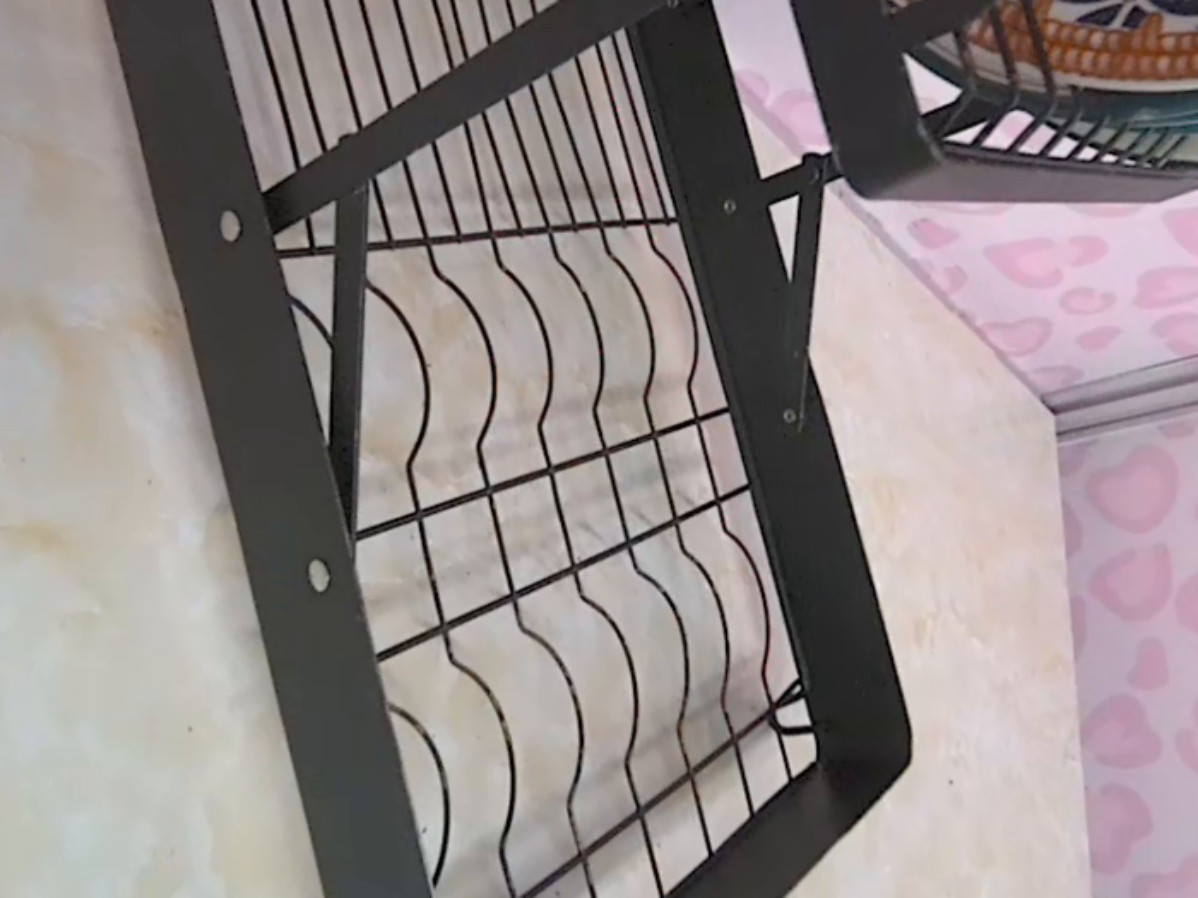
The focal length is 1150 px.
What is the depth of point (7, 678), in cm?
30.5
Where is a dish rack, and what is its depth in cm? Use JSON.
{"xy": [675, 751], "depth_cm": 49.1}
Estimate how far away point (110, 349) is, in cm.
34.8
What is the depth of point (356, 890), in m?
0.32
